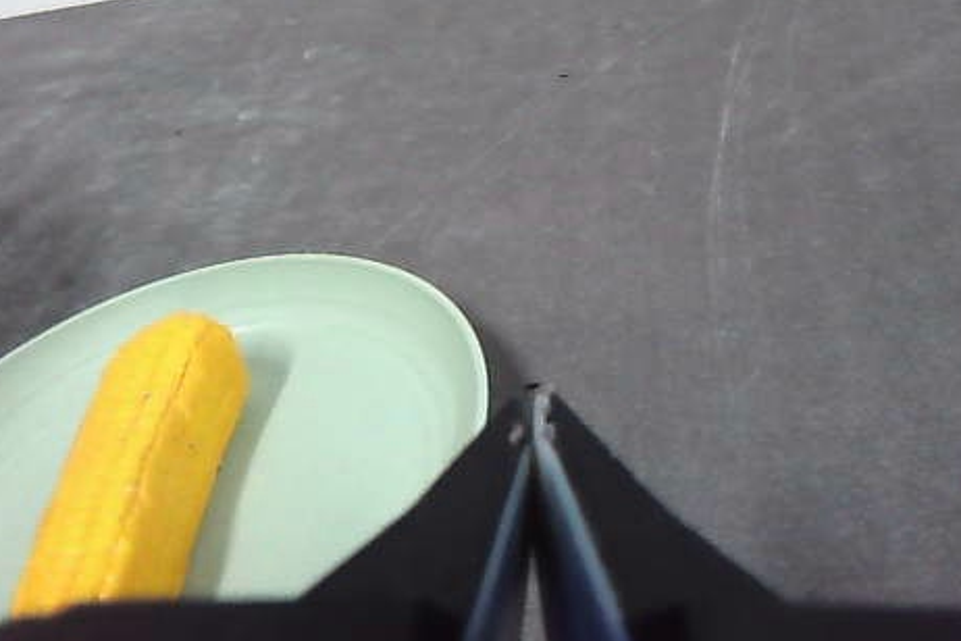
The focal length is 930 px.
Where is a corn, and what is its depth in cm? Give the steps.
Pixel: (127, 506)
Edge pixels: (71, 451), (206, 501)
Span in the image = √((206 - 71)² + (501 - 451)²) = 144 px
Physical span ≈ 4.0 cm
Depth = focal length × physical span / span in the image = 930 × 4.0 / 144 = 25.8 cm
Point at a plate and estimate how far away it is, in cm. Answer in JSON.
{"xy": [367, 367], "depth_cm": 32.5}
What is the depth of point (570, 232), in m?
0.383
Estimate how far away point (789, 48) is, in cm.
48.4
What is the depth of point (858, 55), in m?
0.463
